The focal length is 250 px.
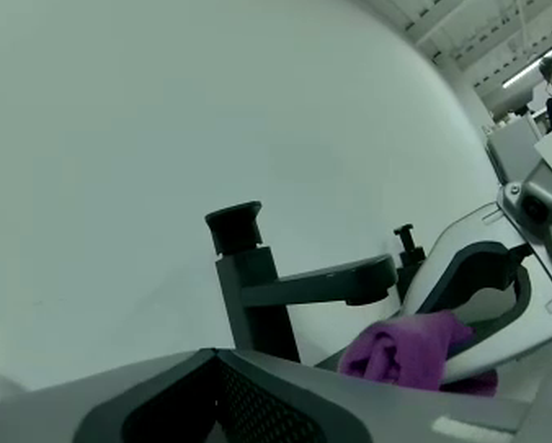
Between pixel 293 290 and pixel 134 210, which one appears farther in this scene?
pixel 134 210

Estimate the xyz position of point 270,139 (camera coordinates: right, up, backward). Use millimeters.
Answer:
(-6, 125, -372)

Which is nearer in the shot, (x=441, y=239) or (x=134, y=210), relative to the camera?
(x=441, y=239)

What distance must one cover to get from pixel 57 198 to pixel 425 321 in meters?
0.313

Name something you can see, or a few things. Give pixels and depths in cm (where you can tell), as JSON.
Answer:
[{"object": "cloth", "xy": [407, 347], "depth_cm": 11.8}, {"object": "faucet", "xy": [257, 283]}]

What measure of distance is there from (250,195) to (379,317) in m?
0.289

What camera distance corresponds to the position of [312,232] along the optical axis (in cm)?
35.7

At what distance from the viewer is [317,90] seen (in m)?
0.514

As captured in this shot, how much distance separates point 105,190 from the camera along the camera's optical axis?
0.695 ft

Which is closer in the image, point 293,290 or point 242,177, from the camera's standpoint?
point 293,290

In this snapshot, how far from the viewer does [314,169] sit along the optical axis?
1.335ft

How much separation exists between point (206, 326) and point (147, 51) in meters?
0.398

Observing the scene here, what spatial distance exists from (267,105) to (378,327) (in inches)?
14.77

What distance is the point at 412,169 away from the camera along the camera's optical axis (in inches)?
26.26

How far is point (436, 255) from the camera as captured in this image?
0.541 feet

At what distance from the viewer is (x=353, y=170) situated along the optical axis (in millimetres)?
475

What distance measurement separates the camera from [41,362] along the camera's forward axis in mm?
130

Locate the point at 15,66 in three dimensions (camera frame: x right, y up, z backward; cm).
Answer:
(-32.2, 21.5, -17.8)
